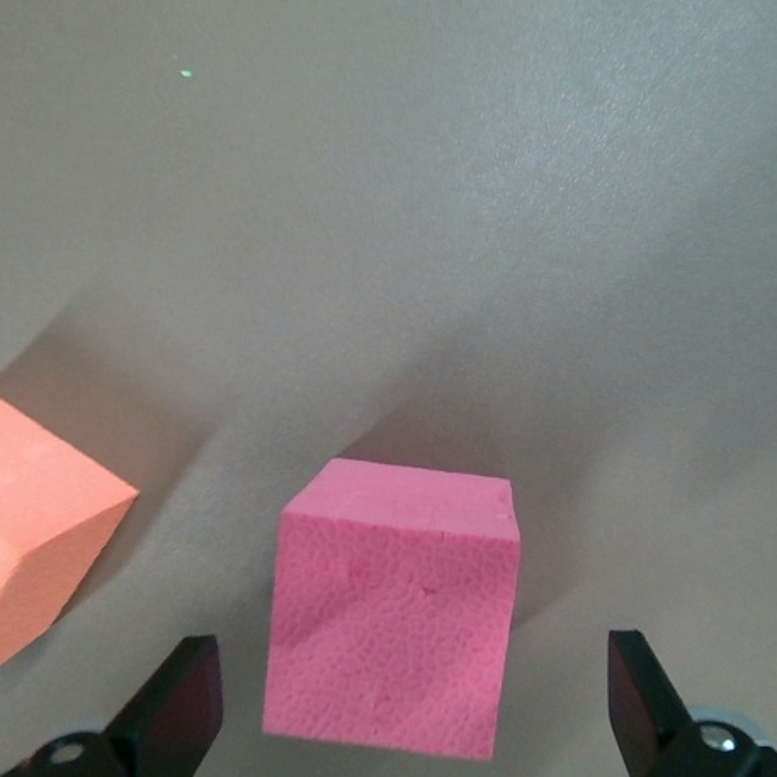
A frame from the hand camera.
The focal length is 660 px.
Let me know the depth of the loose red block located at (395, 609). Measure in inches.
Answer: ~6 inches
